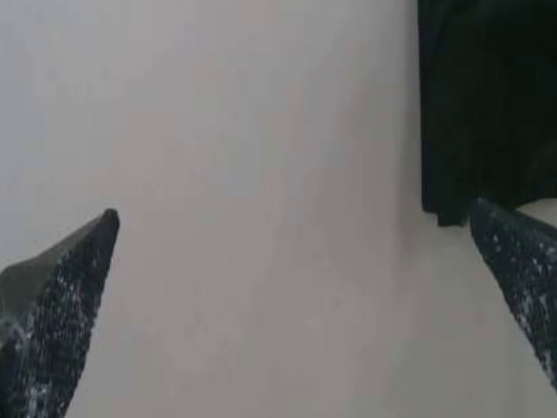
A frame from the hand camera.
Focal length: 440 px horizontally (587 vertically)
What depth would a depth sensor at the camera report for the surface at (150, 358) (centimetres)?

59.8

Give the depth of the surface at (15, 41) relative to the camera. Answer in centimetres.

46.7

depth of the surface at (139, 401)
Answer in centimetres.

61.5

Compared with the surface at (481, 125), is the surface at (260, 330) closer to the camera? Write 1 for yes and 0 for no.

0

